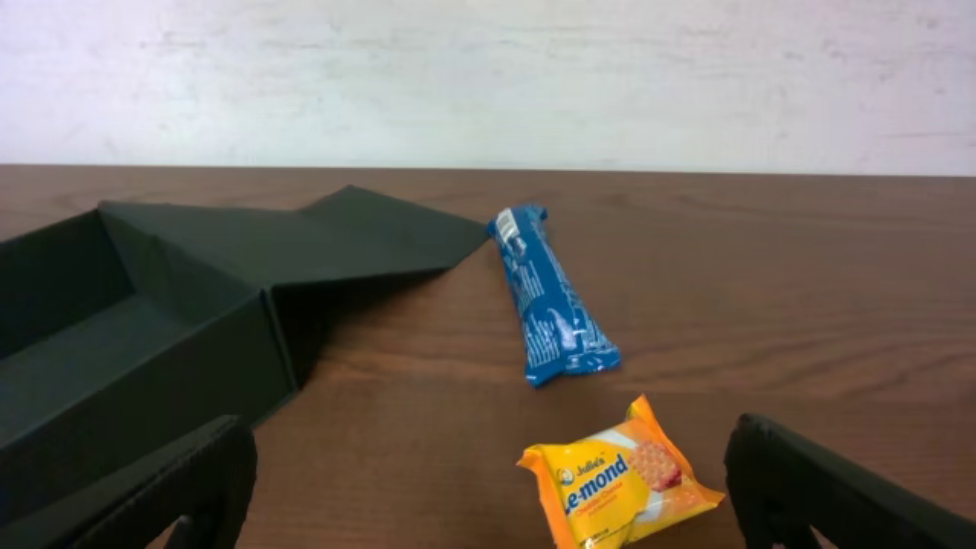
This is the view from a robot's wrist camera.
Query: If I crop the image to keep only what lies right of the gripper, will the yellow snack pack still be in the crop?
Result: Yes
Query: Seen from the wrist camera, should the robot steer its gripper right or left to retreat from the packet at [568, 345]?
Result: Left
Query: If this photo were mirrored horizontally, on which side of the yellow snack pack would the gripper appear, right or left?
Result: Right
